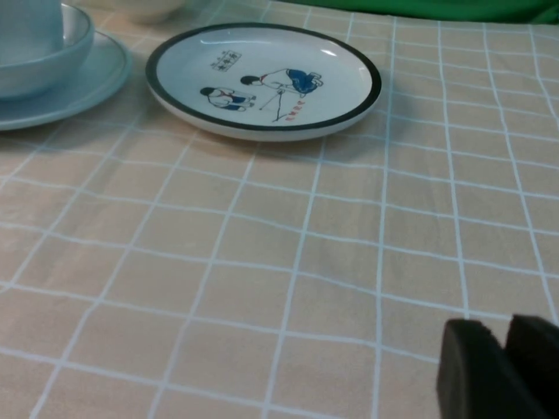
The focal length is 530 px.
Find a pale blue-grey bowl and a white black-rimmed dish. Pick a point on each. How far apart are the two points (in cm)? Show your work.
Pale blue-grey bowl: pixel (48, 73), depth ≈ 37.4 cm
White black-rimmed dish: pixel (262, 82), depth ≈ 46.4 cm
Difference in the image plane ≈ 14.5 cm
Depth difference = 46.4 − 37.4 = 9.0 cm
Straight-line distance = √(difference in the image plane² + depth difference²) = √(14.5² + 9.0²) = 17.1 cm
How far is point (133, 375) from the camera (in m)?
0.248
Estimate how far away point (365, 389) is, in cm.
25.4
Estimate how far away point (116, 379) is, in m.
0.246
